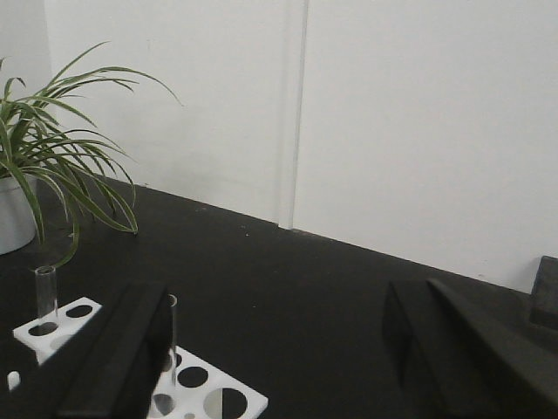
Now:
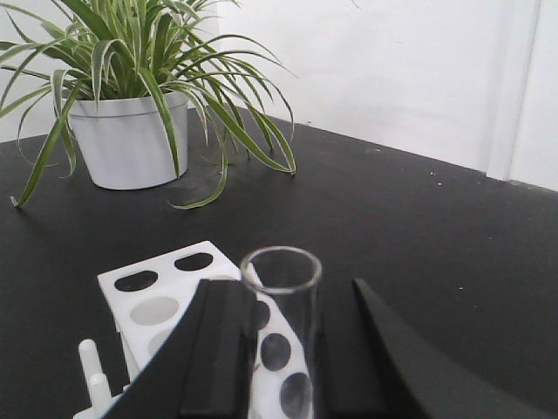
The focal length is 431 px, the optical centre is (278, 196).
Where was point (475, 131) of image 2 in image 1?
[269, 195]
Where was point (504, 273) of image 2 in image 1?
[281, 294]
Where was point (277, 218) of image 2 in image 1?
[126, 272]
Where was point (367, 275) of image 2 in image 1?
[195, 307]
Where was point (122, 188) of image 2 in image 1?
out of view
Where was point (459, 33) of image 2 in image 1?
[254, 129]
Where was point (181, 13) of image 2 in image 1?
[39, 117]
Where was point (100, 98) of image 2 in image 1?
out of view
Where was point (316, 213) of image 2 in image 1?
[157, 265]
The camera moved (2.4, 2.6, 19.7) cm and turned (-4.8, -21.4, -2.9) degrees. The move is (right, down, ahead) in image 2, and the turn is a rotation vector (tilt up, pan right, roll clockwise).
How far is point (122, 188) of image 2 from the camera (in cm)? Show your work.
Match in image 1: out of view, so can't triangulate
Estimated depth ~ 60.0 cm
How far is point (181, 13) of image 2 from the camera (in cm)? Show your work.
Match in image 1: (39, 117)
Lens distortion: small
Corrected for the turn = (39, 117) rotated by (4.8, 21.4, 2.9) degrees = (223, 83)
Disparity in y = 83 - 13 = 70 px
Pixels from centre = 83 - 196 = -113 px
Depth = (focal length * move down - pixels from centre * move ahead) / disparity = (431 * 2.6 - (-113) * 19.7) / 70 = (1120.6 - (-2226.1)) / 70 = 3346.7 / 70 = 47.8 cm
